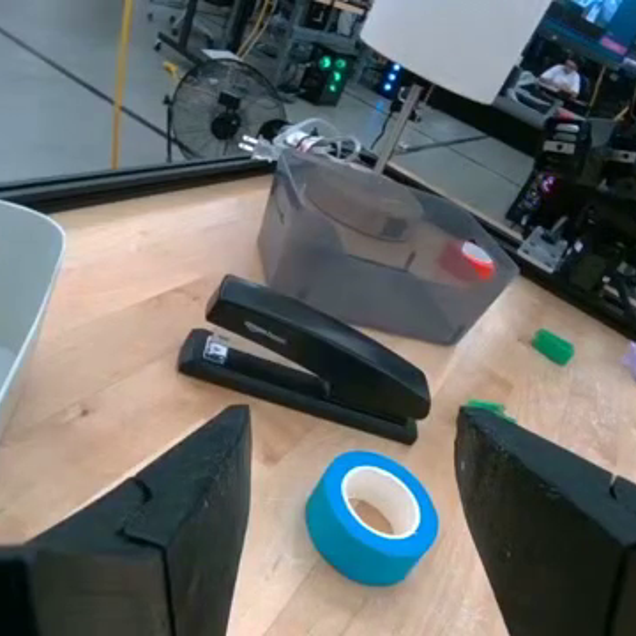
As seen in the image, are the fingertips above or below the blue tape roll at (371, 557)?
Above.
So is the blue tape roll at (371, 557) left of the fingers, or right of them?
Right.
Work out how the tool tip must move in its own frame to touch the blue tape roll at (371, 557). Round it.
Right: 2 centimetres, down: 13 centimetres and forward: 11 centimetres.
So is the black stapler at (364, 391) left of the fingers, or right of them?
Right.
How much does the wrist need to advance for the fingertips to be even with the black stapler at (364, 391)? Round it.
21 centimetres.
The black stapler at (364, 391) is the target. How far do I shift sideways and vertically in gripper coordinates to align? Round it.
Right: 3 centimetres and down: 10 centimetres.
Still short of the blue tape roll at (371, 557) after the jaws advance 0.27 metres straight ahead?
No.
